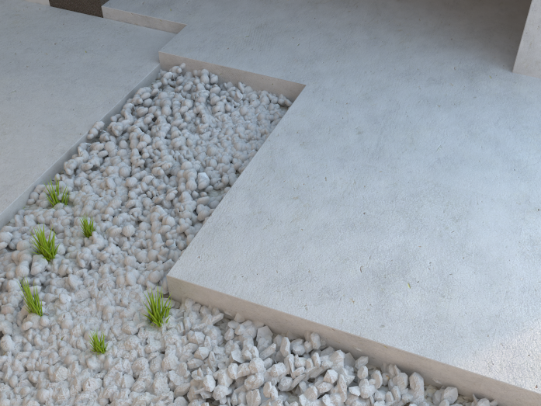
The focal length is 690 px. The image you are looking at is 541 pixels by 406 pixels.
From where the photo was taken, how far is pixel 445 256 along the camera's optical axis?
216 centimetres

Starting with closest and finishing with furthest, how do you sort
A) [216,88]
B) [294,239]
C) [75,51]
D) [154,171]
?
[294,239]
[154,171]
[216,88]
[75,51]

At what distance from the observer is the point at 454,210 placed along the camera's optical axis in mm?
2327

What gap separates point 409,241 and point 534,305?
44 centimetres

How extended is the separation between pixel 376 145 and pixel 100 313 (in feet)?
3.91

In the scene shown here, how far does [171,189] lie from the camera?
251 centimetres

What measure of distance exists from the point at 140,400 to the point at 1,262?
767 millimetres

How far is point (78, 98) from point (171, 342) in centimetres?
139

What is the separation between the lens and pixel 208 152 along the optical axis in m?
2.71

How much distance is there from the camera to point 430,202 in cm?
236

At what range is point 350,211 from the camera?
7.64 feet

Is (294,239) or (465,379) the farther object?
(294,239)

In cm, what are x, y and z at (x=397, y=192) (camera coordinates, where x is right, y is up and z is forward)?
(44, 3, 240)

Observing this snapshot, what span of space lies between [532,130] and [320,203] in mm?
955

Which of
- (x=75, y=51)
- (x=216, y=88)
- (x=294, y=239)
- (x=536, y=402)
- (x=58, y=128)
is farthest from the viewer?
(x=75, y=51)

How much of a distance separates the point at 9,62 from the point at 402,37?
70.2 inches

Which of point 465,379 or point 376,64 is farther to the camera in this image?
point 376,64

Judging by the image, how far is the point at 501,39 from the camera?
10.6 ft

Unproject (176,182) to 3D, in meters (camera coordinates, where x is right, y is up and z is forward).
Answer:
(-0.35, 0.07, 2.60)

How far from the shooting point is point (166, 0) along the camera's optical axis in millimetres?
3535

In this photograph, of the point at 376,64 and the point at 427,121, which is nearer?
the point at 427,121

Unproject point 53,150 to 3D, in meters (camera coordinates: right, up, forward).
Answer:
(-0.83, 0.19, 2.69)

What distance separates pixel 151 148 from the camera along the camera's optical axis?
271 centimetres
